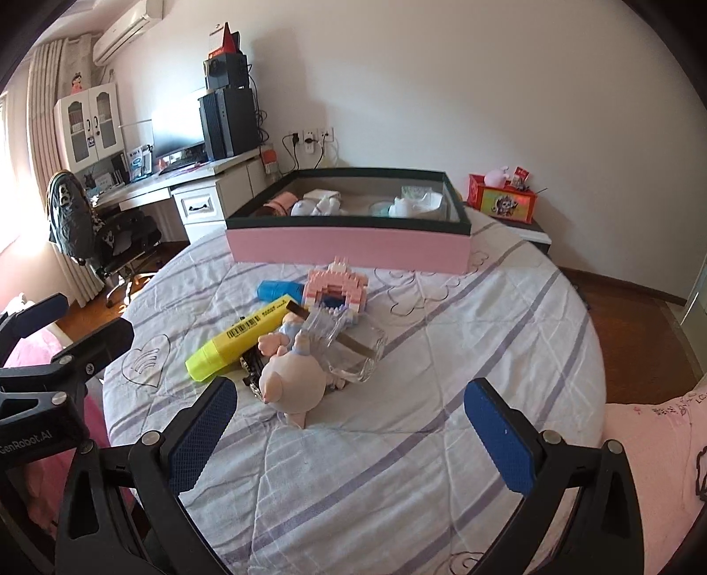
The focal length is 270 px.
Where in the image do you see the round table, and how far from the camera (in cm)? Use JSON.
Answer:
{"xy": [442, 354], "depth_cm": 19.7}

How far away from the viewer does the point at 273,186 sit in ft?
1.31

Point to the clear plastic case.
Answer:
[354,350]

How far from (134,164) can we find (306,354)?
7.974 ft

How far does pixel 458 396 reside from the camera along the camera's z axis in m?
0.17

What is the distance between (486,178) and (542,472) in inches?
55.24

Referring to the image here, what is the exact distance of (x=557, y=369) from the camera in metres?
0.17

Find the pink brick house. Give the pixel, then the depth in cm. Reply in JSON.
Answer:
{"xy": [338, 290], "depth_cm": 22.0}

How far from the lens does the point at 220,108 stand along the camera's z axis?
934 millimetres

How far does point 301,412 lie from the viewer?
0.528ft

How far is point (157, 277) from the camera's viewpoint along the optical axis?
0.31 m

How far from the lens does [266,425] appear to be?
0.522 ft

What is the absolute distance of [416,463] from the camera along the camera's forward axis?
0.441ft

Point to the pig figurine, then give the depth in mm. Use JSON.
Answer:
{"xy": [292, 385], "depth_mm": 146}

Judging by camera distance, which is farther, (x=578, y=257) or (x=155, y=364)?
(x=578, y=257)

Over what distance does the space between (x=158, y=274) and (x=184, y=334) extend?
0.16 metres

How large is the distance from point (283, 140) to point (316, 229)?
1362mm

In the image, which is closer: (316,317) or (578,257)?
(316,317)

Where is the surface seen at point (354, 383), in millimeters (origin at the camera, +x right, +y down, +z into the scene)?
(4, 56, 183)

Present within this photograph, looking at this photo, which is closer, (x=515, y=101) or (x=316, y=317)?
(x=316, y=317)

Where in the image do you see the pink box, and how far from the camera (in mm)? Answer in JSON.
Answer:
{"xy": [349, 248], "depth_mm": 286}

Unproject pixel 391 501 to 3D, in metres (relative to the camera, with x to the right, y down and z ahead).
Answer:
(0.023, 0.107, 0.117)
